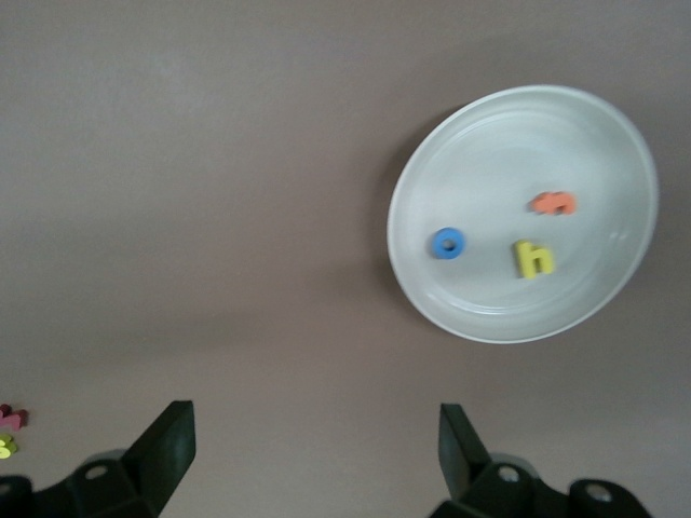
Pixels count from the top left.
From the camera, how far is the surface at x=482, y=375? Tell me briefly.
The range from the camera to the surface at x=482, y=375 is 38.4 cm.

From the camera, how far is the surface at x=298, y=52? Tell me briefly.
The range from the camera to the surface at x=298, y=52 is 29.8 cm.

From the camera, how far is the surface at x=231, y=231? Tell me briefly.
The range from the camera to the surface at x=231, y=231 is 34.4 cm.

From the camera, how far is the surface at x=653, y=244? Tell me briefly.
The range from the camera to the surface at x=653, y=244 is 34.0 cm.

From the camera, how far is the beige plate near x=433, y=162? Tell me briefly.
The range from the camera to the beige plate near x=433, y=162 is 31.3 cm.

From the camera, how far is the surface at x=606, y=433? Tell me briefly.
The range from the camera to the surface at x=606, y=433 is 40.3 cm.

